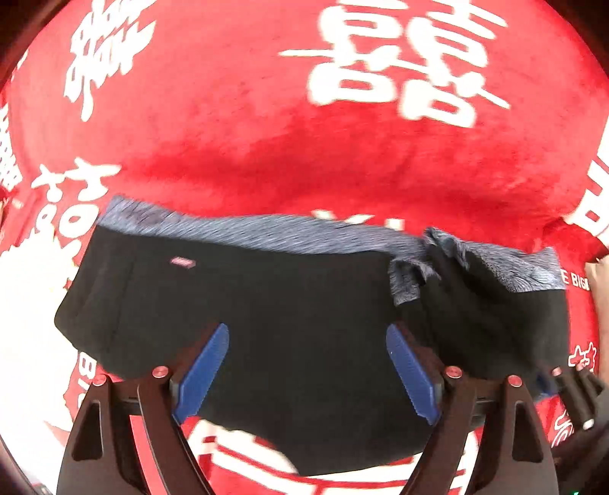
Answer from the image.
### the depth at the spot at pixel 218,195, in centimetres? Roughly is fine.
approximately 25cm

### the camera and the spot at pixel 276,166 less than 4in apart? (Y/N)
N

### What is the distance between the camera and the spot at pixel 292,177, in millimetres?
approximately 237mm

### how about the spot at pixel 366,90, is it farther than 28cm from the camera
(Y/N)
N

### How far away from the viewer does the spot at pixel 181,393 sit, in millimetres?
approximately 61mm

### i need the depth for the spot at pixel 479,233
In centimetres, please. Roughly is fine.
approximately 23cm

